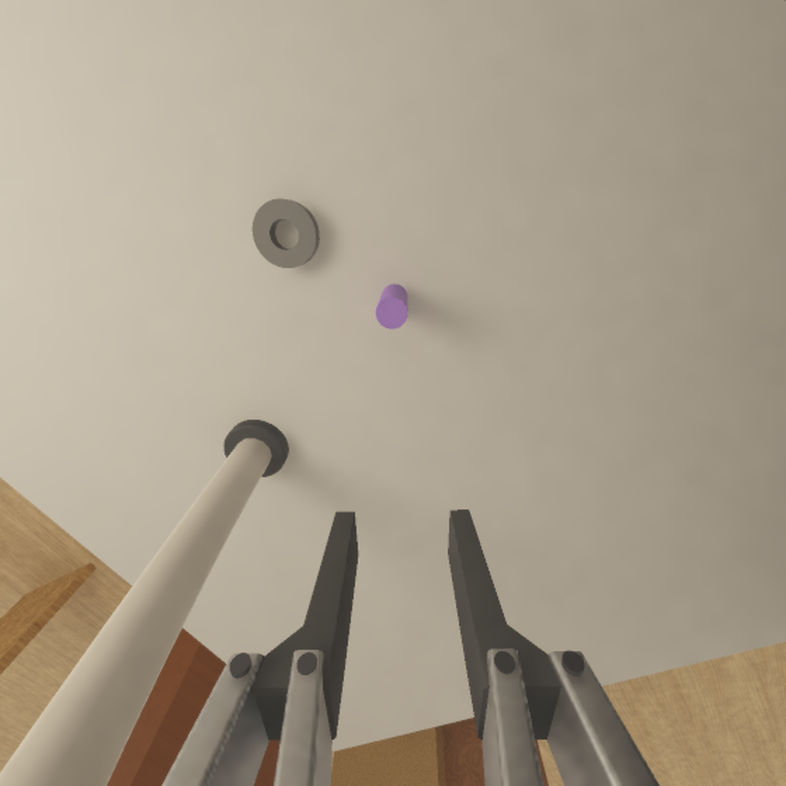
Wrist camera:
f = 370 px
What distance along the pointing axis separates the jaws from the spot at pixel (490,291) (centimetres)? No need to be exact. About 35 cm along the axis.
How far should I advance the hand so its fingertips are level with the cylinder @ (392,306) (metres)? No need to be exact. Roughly 0.27 m ahead of the tips.
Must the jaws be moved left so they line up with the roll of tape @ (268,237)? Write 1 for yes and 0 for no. 1
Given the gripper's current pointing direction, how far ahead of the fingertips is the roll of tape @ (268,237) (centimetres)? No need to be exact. Still 34 cm.
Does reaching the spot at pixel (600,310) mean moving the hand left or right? Right, I think.
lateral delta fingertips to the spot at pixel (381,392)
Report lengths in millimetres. 23 mm left, roughly.
